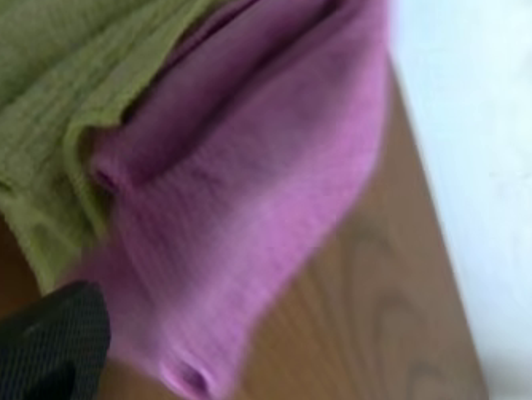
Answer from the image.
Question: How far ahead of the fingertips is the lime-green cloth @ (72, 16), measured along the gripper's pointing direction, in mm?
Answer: ~96 mm

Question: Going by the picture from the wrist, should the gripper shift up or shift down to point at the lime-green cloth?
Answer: up

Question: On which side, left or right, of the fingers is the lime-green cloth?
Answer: left

